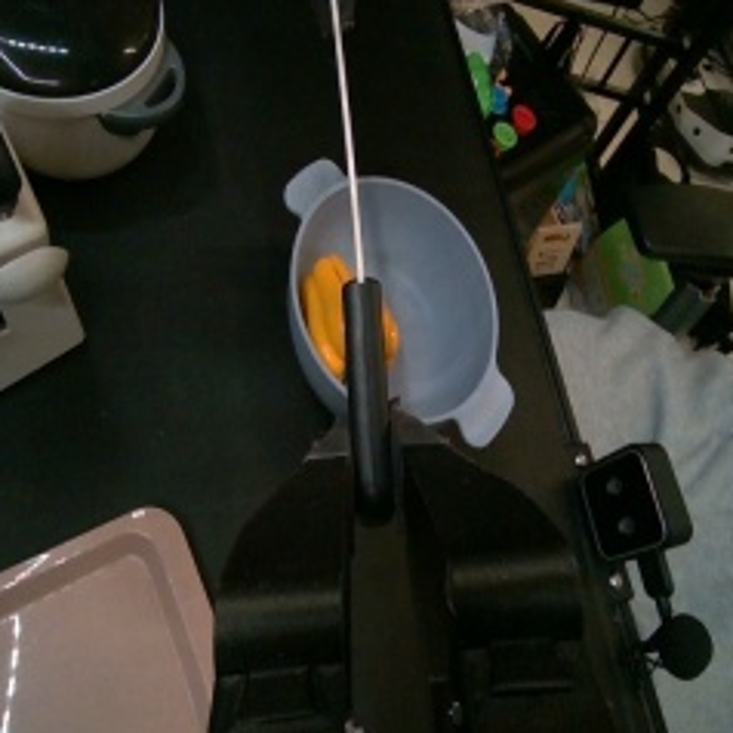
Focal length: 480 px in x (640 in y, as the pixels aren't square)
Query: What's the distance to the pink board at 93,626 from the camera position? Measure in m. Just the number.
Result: 0.208
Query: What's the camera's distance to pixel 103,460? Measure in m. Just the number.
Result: 0.233
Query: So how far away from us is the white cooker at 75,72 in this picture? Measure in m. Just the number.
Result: 0.235
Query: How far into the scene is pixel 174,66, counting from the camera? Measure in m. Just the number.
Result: 0.268
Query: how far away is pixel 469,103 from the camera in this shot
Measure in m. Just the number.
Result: 0.402
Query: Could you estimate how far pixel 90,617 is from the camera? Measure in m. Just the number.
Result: 0.209
